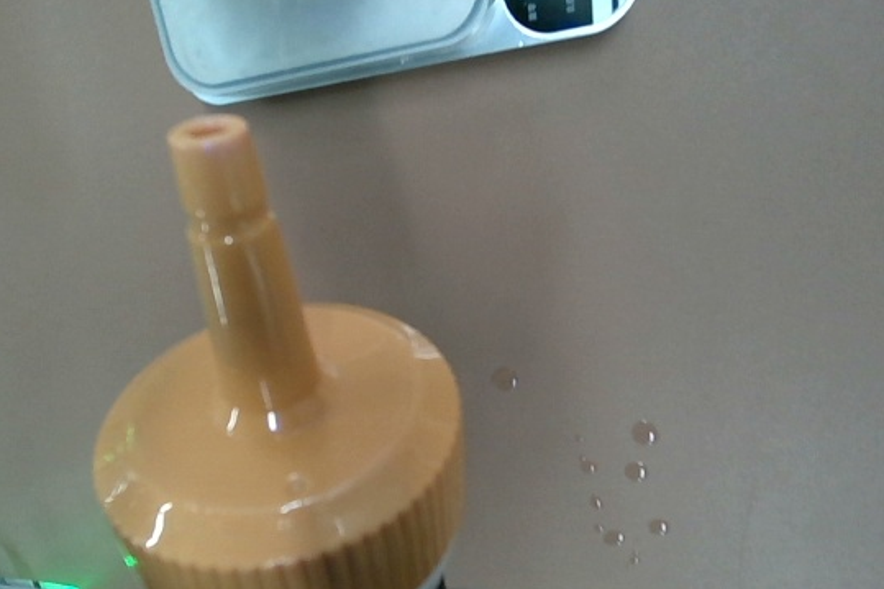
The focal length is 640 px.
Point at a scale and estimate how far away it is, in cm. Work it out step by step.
Pixel: (259, 18)
Opposite edges: (156, 20), (617, 20)
Apparent size = 617 - 156 = 461 px
Real size ≈ 19.3 cm
Depth = focal length * real size / apparent size = 640 * 19.3 / 461 = 26.8 cm
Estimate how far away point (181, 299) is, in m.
0.375
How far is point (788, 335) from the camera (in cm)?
28.4
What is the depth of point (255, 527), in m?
0.073
